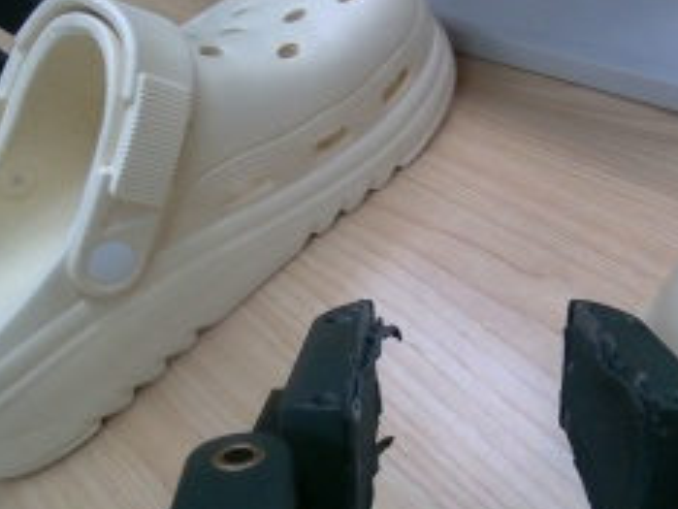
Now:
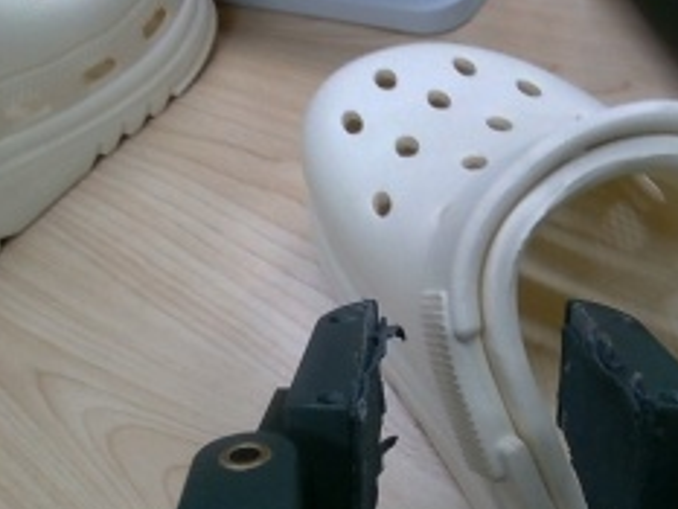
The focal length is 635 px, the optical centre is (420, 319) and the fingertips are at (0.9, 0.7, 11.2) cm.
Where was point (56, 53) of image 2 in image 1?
[292, 125]
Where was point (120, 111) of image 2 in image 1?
[343, 187]
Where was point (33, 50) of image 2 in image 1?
[269, 122]
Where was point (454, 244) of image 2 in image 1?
out of view
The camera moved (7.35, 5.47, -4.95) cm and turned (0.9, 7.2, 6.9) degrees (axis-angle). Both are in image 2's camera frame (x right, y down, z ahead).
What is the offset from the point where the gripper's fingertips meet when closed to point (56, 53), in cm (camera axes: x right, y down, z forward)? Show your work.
In image 1: (292, 125)
Lens distortion: small
With the camera's turn undone = (292, 125) rotated by (-0.9, -7.2, -6.9) degrees = (184, 151)
Disparity in x = 184 - 56 = 128 px
Pixels from centre = 184 - 420 = -236 px
Depth = (focal length × move right - pixels from centre × move ahead) / disparity = (635 × 7.35 - (-236) × (-4.95)) / 128 = (4667.25 - 1168.2) / 128 = 3499.05 / 128 = 27.3 cm
Right of the camera ≈ -15.8 cm
Down from the camera ≈ -11.6 cm
From the fingertips = (right, down, depth) - fingertips = (-15.8, -11.6, 27.3) - (0.9, 0.7, 11.2) = (-16.7, -12.3, 16.1) cm
If I closed now, would that point be between the fingertips? no
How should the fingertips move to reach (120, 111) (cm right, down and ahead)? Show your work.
In image 1: (343, 187)
Lens distortion: small
With the camera's turn undone = (343, 187) rotated by (-0.9, -7.2, -6.9) degrees = (246, 209)
Disparity in x = 246 - 120 = 126 px
Pixels from centre = 246 - 420 = -174 px
Depth = (focal length × move right - pixels from centre × move ahead) / disparity = (635 × 7.35 - (-174) × (-4.95)) / 126 = (4667.25 - 861.3) / 126 = 3805.95 / 126 = 30.2 cm
Right of the camera ≈ -14.4 cm
Down from the camera ≈ -10.0 cm
From the fingertips = (right, down, depth) - fingertips = (-14.4, -10.0, 30.2) - (0.9, 0.7, 11.2) = (-15.3, -10.7, 19.0) cm
If I closed now, would that point be between the fingertips? no
